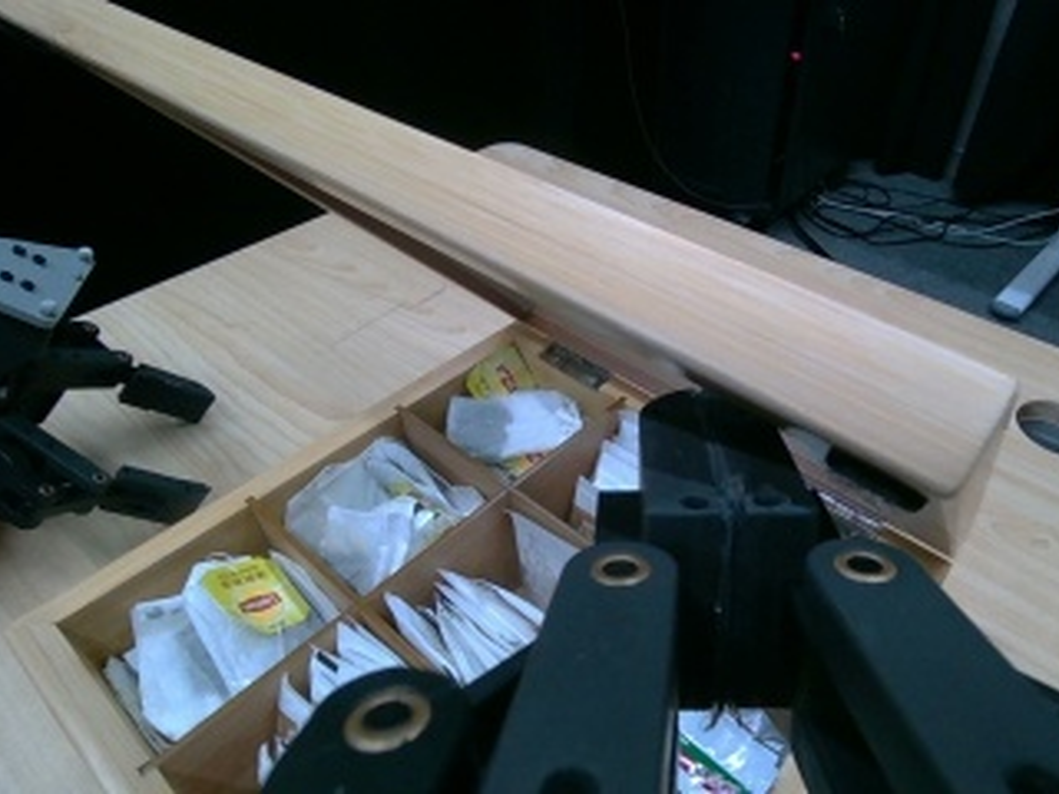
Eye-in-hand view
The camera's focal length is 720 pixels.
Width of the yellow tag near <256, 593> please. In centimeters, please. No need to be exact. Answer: 2cm
